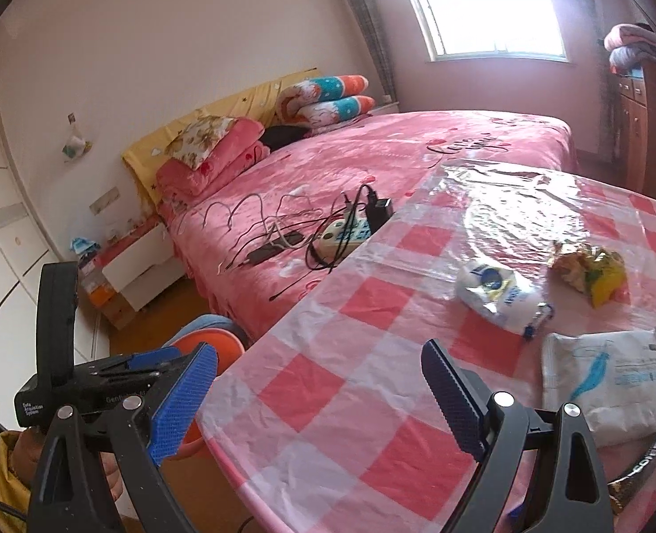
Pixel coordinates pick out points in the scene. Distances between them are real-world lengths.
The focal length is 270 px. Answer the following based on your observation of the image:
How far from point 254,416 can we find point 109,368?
0.121m

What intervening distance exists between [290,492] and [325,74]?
117.74 inches

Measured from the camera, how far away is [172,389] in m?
0.074

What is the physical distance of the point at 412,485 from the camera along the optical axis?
120mm

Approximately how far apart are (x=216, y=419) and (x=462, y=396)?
0.209m

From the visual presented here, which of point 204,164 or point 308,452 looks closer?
point 308,452

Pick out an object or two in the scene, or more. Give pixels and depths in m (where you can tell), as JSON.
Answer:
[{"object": "flat white packet", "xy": [607, 389]}, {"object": "yellow sleeve", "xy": [0, 478]}, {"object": "crumpled yellow wrapper", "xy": [590, 269]}, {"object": "pink checked tablecloth", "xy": [319, 384], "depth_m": 0.204}]

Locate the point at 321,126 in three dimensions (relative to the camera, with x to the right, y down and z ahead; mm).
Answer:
(-46, -1033, 1832)

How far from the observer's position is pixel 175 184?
1.407m

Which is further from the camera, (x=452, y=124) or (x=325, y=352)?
(x=452, y=124)

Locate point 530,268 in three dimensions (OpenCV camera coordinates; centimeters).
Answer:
(20.3, 0.2, 22.0)

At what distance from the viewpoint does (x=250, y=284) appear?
1.812 ft

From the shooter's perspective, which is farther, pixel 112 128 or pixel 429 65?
pixel 429 65

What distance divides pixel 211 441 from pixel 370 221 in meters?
0.384

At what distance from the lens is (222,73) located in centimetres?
170.0

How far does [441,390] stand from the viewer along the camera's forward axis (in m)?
0.090

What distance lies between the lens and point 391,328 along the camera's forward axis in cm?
22.8

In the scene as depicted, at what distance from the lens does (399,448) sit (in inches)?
5.66
